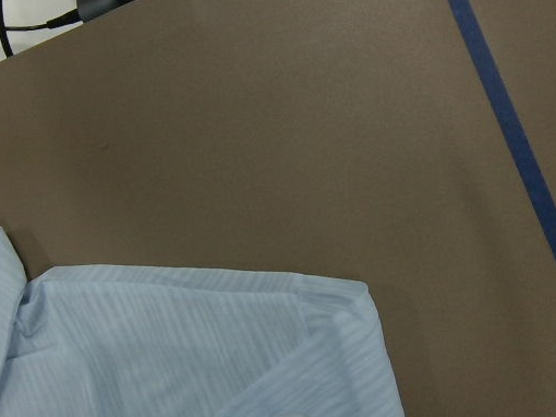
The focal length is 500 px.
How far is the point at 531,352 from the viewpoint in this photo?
0.251 meters

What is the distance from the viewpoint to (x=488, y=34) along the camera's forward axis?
268 mm

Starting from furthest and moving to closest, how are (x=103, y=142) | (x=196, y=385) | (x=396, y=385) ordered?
(x=103, y=142)
(x=196, y=385)
(x=396, y=385)

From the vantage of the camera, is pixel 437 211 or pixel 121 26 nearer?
pixel 437 211

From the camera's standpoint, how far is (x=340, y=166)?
27.5cm

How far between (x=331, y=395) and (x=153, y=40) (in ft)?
0.738

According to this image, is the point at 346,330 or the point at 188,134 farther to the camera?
the point at 188,134

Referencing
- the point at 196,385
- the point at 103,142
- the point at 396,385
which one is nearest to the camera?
the point at 396,385

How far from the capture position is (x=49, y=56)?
1.025ft

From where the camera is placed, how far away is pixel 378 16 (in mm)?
279

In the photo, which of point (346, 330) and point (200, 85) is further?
point (200, 85)

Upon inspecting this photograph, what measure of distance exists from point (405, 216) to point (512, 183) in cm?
5.7

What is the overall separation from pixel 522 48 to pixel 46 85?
0.907 ft

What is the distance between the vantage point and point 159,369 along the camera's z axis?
280 mm

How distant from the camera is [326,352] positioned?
260mm

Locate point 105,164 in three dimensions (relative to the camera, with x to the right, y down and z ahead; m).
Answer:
(-0.103, -0.026, 0.299)

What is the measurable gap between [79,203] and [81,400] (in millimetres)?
112

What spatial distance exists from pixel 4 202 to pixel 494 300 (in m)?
0.285

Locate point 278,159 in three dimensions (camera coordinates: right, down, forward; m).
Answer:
(0.000, -0.027, 0.281)

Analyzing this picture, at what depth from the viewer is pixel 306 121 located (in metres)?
0.280

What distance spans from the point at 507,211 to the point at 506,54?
0.273ft

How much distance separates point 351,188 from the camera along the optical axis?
273 mm

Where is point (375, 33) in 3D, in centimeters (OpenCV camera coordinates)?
(5.4, -9.7, 27.8)
